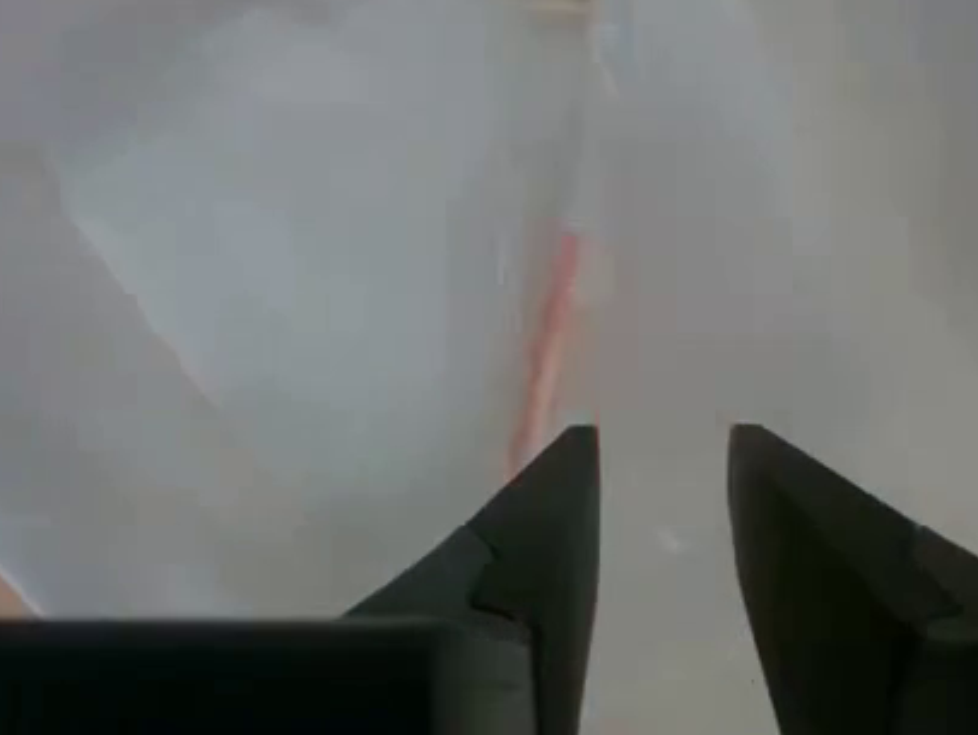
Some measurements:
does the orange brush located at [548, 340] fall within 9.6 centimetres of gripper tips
yes
